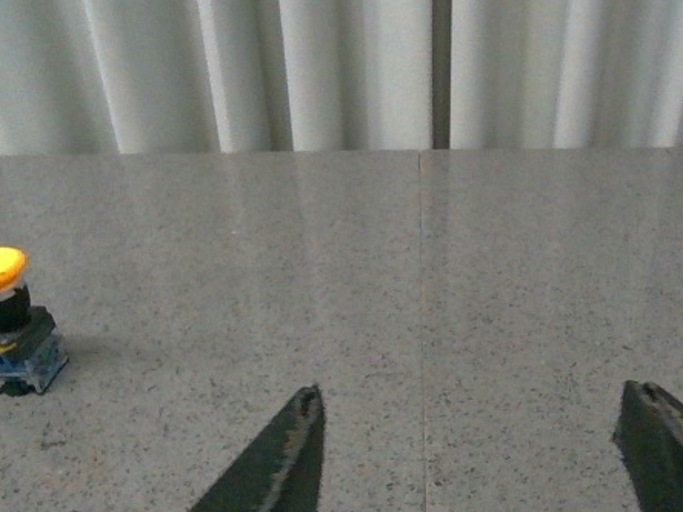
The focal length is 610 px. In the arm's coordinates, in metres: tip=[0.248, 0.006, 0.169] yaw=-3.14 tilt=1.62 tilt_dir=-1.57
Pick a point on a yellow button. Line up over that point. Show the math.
Yellow button: at (0, 319)
Where the gripper would land: below the picture
Offset right in the picture: about -0.217 m
Offset up in the picture: about 0.184 m
Picture right, in the arm's axes = (cos(yaw), sin(yaw)) = (cos(-3.14), sin(-3.14)) = (-1.000, -0.002)
Picture up, in the arm's axes = (-sin(yaw), cos(yaw)) = (0.002, -1.000)
Move = offset right * picture right + offset up * picture up = -0.217 * (-1.000, -0.002) + 0.184 * (0.002, -1.000) = (0.217, -0.184) m
Target = tip + move = (0.248, 0.006) + (0.217, -0.184) = (0.465, -0.178) m
Length of the move = sqrt(0.217^2 + (-0.184)^2) = 0.285 m
Lined up before the move (within 0.02 m)? 0.285 >= 0.02, so no
